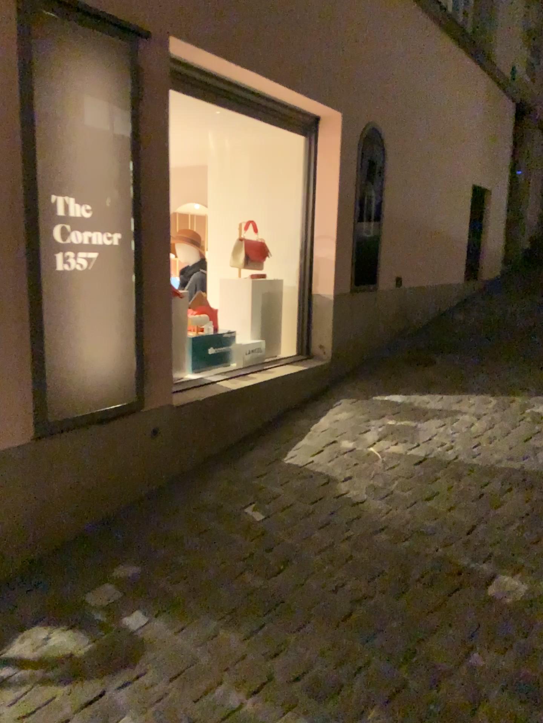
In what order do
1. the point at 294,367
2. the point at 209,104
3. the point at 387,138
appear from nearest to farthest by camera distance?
1. the point at 209,104
2. the point at 294,367
3. the point at 387,138

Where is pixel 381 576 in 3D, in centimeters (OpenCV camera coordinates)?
(36, 71, 191)

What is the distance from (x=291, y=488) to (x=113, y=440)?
75 cm

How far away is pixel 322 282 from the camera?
3711mm

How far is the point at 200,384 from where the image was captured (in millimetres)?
2924

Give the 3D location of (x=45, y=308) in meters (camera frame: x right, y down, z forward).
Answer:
(-0.75, -0.15, 1.98)

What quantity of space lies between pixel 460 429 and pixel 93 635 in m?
1.99

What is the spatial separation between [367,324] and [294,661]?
9.41ft

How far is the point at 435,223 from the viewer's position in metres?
4.95

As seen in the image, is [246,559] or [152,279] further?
[152,279]

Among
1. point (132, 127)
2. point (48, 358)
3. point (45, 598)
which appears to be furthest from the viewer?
point (132, 127)

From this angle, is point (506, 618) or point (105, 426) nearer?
point (506, 618)

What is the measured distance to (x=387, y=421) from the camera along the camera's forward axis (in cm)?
315

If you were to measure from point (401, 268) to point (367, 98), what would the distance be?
1288 millimetres

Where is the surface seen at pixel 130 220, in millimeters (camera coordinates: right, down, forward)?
(-534, -508, 2271)

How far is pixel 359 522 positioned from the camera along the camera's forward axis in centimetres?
222

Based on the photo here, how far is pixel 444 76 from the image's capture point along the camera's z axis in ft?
16.0

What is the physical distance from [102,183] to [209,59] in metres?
0.82

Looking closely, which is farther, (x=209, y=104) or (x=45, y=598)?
(x=209, y=104)

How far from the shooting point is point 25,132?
184 cm

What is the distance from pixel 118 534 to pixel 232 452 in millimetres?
784

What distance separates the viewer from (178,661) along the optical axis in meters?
1.60

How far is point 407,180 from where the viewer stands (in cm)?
448
